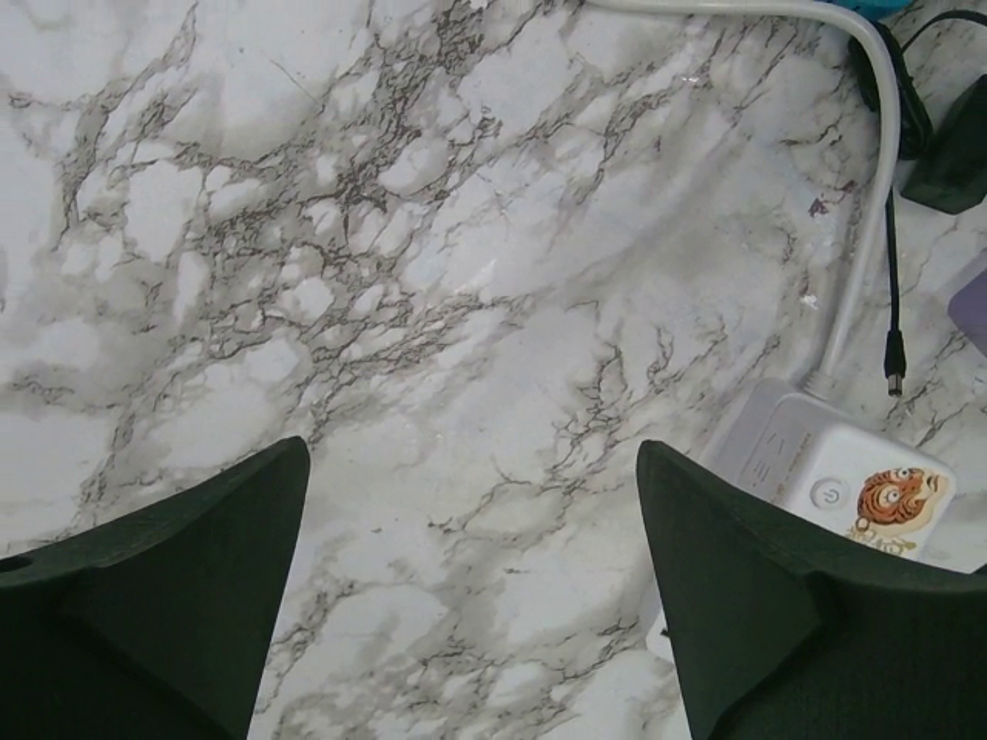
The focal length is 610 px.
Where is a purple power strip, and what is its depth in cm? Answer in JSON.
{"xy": [964, 299], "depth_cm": 29.3}
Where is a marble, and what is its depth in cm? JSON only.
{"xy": [474, 245], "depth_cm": 31.9}
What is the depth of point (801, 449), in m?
0.243
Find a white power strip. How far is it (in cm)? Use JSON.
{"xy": [787, 447], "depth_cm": 25.6}
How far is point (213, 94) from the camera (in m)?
0.318
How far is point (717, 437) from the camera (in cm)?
32.6
